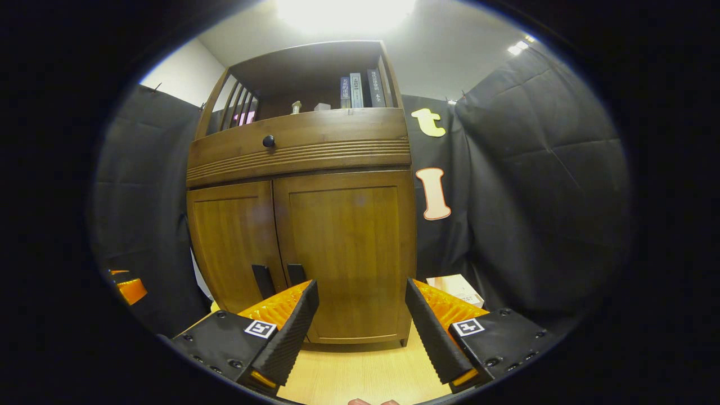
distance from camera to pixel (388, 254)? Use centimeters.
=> It's about 34.2 centimeters away.
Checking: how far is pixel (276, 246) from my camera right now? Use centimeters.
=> That's 32.9 centimeters.
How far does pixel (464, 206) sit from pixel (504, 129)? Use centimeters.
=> It comes to 57.4 centimeters.
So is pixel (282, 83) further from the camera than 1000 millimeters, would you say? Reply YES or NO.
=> NO.
